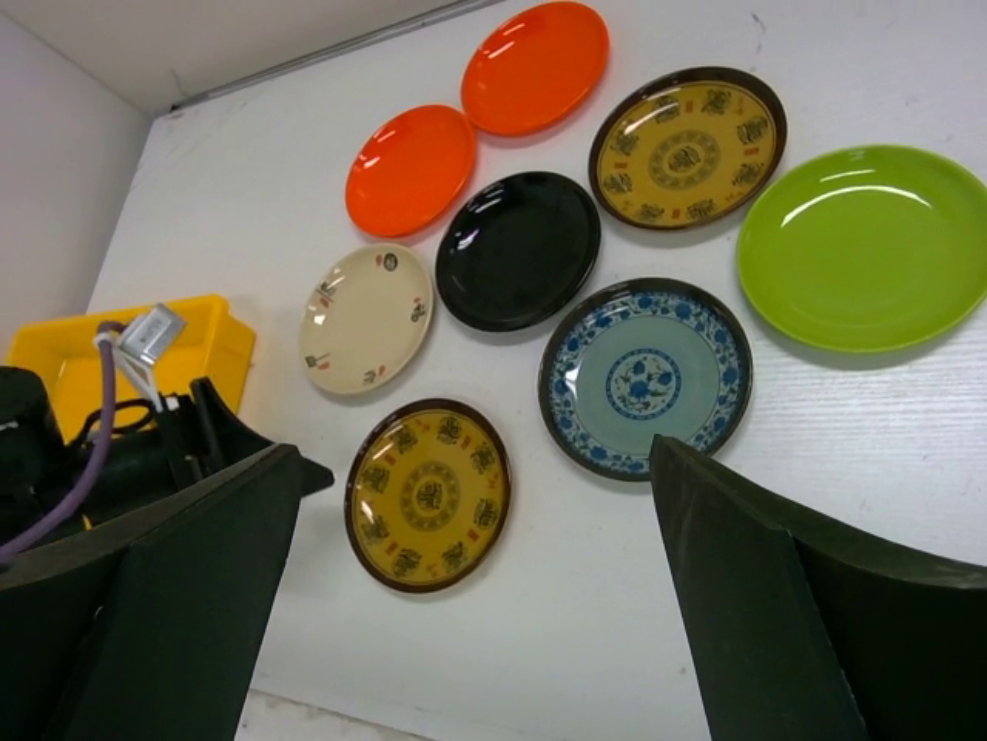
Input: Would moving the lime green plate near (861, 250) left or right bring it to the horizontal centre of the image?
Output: Left.
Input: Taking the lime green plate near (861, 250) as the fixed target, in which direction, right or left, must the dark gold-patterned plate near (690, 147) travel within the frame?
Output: Right.
